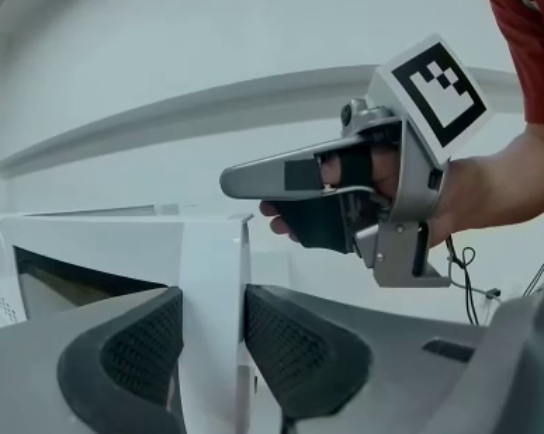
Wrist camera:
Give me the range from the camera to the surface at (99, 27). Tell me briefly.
Seen from the camera, the surface at (99, 27) lies at a depth of 70.4 centimeters.
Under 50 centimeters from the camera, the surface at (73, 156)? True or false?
false
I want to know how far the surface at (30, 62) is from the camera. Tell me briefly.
The camera sees the surface at (30, 62) at a depth of 73.4 centimeters.
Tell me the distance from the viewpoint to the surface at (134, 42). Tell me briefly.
Along the camera's viewing axis, the surface at (134, 42) is 72.2 centimeters out.
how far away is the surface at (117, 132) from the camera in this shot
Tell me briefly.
The surface at (117, 132) has a depth from the camera of 93.9 centimeters.
